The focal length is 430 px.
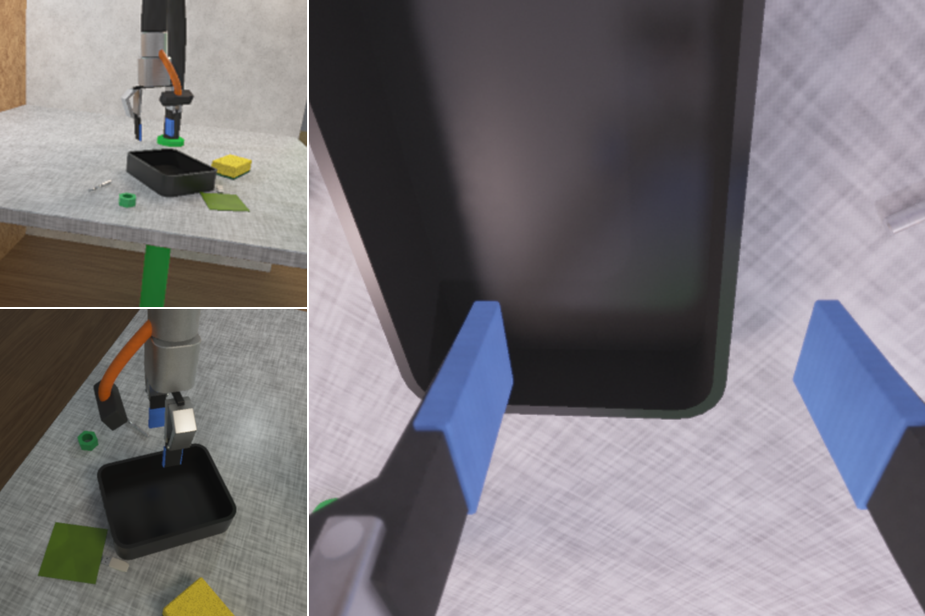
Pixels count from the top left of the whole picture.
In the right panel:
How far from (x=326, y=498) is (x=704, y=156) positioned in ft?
1.239

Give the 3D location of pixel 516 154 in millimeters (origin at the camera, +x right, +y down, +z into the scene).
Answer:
(-44, -66, 185)

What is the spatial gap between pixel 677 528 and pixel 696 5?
31.9 cm

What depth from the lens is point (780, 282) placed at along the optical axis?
20.8 centimetres

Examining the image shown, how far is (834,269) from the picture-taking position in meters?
0.201

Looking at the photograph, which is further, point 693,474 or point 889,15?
point 693,474

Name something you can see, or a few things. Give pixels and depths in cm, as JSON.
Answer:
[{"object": "tray", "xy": [538, 160], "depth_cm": 18.5}]

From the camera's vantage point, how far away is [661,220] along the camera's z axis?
19.4 centimetres

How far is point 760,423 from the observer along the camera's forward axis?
10.14 inches

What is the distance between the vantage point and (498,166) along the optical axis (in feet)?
0.617

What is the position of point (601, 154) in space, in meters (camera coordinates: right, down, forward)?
(-0.007, -0.065, 0.181)

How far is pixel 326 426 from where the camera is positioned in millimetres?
298

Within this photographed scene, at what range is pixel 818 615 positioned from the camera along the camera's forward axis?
366mm

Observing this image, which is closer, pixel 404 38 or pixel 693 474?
pixel 404 38

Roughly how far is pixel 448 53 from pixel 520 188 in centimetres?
5.7

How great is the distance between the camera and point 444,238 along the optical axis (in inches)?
8.25

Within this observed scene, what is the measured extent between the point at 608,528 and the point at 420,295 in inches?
9.02

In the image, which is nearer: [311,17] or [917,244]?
[311,17]
